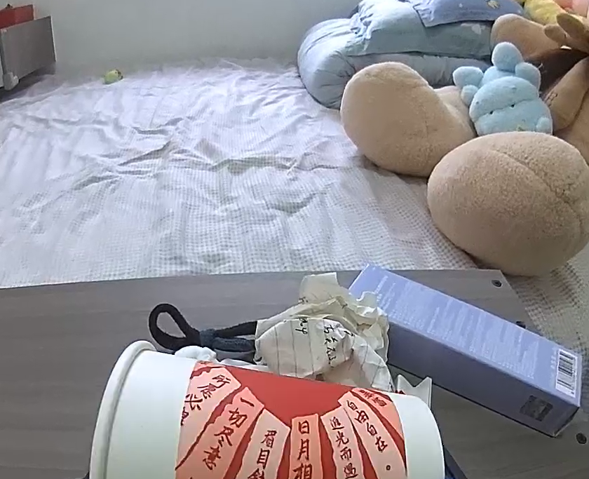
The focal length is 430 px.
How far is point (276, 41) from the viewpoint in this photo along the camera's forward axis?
156.9cm

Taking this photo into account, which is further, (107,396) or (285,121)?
(285,121)

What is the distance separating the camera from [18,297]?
0.884 feet

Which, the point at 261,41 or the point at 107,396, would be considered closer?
the point at 107,396

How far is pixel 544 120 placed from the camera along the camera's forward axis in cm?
63.3

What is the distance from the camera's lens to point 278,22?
1534 mm

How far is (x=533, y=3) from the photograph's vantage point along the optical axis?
885mm

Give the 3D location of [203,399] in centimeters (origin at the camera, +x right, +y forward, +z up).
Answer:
(-2.0, 8.7, -3.4)

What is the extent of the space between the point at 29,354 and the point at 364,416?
228mm

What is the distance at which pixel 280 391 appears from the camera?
9.5 cm

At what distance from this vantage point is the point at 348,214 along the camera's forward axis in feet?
1.937

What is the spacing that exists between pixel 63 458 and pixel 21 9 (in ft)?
5.602

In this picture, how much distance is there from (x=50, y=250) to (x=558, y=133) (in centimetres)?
89.9

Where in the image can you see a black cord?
[185,327]

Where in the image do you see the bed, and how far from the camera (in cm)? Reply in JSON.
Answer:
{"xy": [137, 191], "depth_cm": 61.2}

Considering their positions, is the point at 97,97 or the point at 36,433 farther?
the point at 97,97

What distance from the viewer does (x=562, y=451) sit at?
191 mm

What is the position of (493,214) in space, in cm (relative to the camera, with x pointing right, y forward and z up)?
(21.1, 42.6, 3.4)

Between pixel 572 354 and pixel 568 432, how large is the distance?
4.7 centimetres

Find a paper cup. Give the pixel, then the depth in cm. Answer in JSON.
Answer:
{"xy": [265, 470], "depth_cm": 7.9}

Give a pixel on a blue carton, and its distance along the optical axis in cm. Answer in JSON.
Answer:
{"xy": [472, 344], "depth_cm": 21.5}
